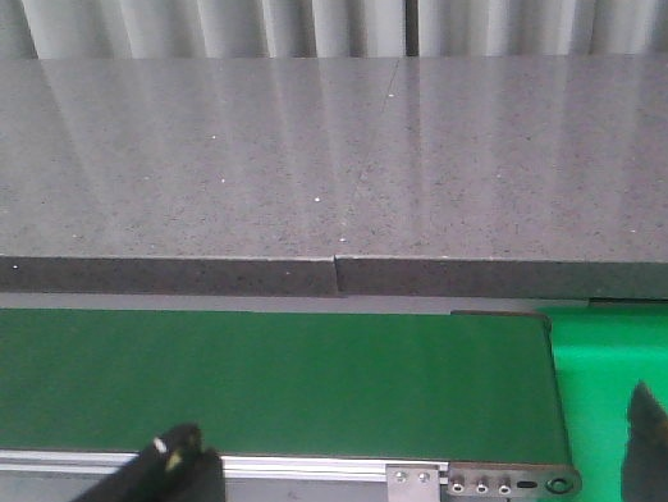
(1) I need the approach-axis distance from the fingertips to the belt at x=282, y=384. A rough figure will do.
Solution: About 12in along the axis.
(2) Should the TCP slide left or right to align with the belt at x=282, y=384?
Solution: The belt at x=282, y=384? left.
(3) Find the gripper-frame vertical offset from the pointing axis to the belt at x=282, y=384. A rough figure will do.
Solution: Move the gripper 6in down.
